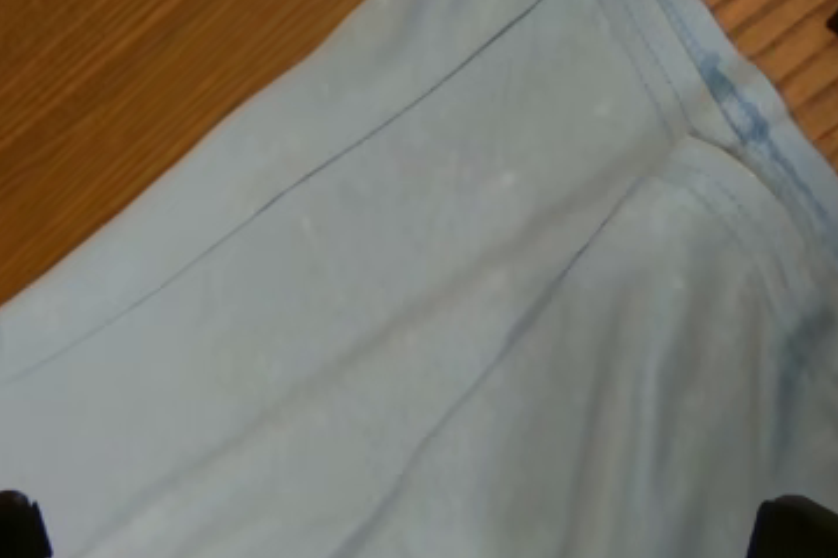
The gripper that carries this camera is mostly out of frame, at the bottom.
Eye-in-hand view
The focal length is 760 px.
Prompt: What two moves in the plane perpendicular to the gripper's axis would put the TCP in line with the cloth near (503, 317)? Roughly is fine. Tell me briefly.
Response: Move the gripper 0.04 m right and 0.05 m down.

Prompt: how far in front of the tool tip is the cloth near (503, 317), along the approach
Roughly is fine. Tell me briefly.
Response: Still 0.15 m.

